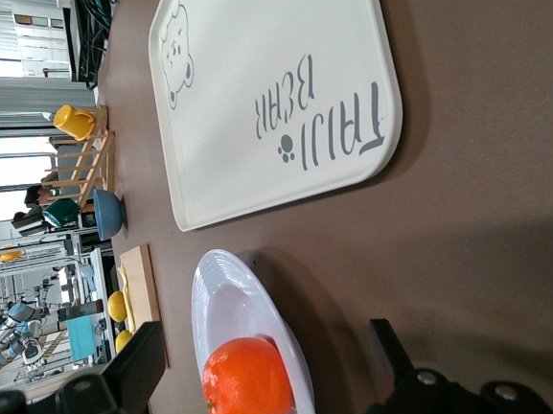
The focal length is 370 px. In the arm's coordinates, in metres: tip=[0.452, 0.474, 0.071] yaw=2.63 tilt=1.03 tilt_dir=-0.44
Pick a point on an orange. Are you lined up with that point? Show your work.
Orange: pixel (245, 381)
Spot straight below the gripper: (380, 290)
Error right in the image ≈ -0.074 m
Error up in the image ≈ -0.084 m
Image right, in the arm's axes = (cos(yaw), sin(yaw)) = (cos(2.63), sin(2.63)) = (-0.872, 0.490)
Image up, in the arm's axes = (-sin(yaw), cos(yaw)) = (-0.490, -0.872)
Move = error right × image right + error up × image up = -0.074 × (-0.872, 0.490) + (-0.084) × (-0.490, -0.872) = (0.106, 0.037) m
Goal = tip + move = (0.452, 0.474) + (0.106, 0.037) = (0.558, 0.511) m
Length of the move = √(0.106² + 0.037²) = 0.112 m
Lined up (within 0.02 m)? 0.112 ≥ 0.02, so no
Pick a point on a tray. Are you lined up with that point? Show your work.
Tray: pixel (275, 84)
Spot straight below the gripper: (380, 290)
Error right in the image ≈ -0.100 m
Error up in the image ≈ 0.116 m
Image right, in the arm's axes = (cos(yaw), sin(yaw)) = (cos(2.63), sin(2.63)) = (-0.872, 0.490)
Image up, in the arm's axes = (-sin(yaw), cos(yaw)) = (-0.490, -0.872)
Move = error right × image right + error up × image up = -0.100 × (-0.872, 0.490) + 0.116 × (-0.490, -0.872) = (0.030, -0.150) m
Goal = tip + move = (0.452, 0.474) + (0.030, -0.150) = (0.482, 0.324) m
Length of the move = √(0.030² + (-0.150)²) = 0.153 m
Lined up (within 0.02 m)? 0.153 ≥ 0.02, so no
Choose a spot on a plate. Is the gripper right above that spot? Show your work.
Plate: pixel (233, 306)
Spot straight below the gripper: (380, 290)
Error right in the image ≈ -0.159 m
Error up in the image ≈ -0.072 m
Image right, in the arm's axes = (cos(yaw), sin(yaw)) = (cos(2.63), sin(2.63)) = (-0.872, 0.490)
Image up, in the arm's axes = (-sin(yaw), cos(yaw)) = (-0.490, -0.872)
Move = error right × image right + error up × image up = -0.159 × (-0.872, 0.490) + (-0.072) × (-0.490, -0.872) = (0.174, -0.015) m
Goal = tip + move = (0.452, 0.474) + (0.174, -0.015) = (0.626, 0.459) m
Length of the move = √(0.174² + (-0.015)²) = 0.175 m
Lined up (within 0.02 m)? 0.175 ≥ 0.02, so no
